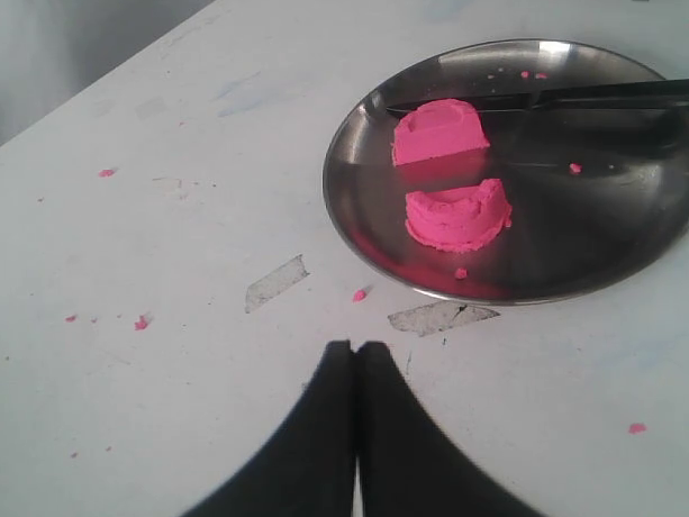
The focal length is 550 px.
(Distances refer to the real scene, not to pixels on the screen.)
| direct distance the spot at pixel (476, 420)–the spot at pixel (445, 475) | 239 millimeters |
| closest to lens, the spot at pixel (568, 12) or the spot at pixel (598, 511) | The spot at pixel (598, 511) |
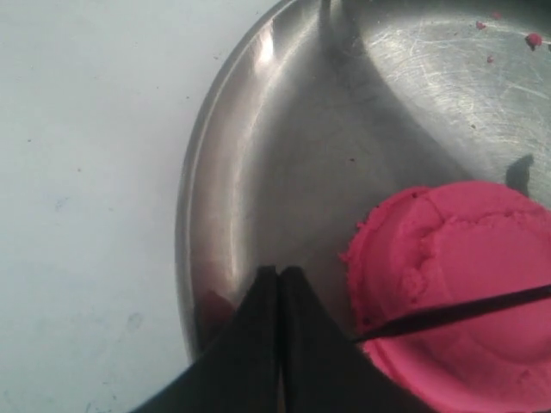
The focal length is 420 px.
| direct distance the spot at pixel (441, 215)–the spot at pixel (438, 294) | 24 millimeters |
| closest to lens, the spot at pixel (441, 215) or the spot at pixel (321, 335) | The spot at pixel (321, 335) |
